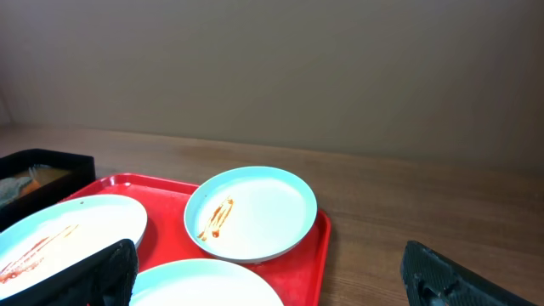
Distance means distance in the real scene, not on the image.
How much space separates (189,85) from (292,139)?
0.275m

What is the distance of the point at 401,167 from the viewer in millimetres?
555

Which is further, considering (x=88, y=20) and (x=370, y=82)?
(x=88, y=20)

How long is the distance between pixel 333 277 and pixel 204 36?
0.530 m

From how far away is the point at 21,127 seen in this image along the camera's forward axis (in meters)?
0.797

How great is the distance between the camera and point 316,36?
1.774 feet

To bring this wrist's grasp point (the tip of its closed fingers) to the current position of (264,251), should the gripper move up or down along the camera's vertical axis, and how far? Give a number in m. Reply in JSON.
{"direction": "down", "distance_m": 0.087}

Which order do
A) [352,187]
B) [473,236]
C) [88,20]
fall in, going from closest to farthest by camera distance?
[473,236] < [352,187] < [88,20]

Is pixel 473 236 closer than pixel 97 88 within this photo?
Yes

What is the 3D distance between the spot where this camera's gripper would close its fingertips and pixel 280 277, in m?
0.240

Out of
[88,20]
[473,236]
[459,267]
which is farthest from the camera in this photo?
[88,20]

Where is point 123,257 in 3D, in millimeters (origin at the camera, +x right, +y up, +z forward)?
(-46, -34, 87)

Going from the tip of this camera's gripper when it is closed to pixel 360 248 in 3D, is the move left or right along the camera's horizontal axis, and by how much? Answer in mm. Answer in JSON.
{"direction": "right", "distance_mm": 117}

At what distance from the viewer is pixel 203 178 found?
1.693 feet

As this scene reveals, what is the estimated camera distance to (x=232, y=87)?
2.060 ft

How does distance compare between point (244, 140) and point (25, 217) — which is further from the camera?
point (244, 140)

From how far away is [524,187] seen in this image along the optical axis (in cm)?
48.2

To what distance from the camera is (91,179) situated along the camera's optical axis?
49.4 centimetres

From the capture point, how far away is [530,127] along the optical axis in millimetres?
514

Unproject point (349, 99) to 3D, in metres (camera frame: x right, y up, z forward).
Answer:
(0.167, 0.110, 0.575)

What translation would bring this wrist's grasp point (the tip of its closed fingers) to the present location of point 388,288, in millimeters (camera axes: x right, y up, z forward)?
(129, -114, 203)

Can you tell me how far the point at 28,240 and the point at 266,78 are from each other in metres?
0.481

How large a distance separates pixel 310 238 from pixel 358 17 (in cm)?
40.7

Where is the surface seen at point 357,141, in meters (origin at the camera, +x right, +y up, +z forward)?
(0.194, 0.023, 0.608)

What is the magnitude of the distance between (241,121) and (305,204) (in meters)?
0.324

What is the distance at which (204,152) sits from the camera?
0.625 m

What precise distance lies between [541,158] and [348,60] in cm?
41.9
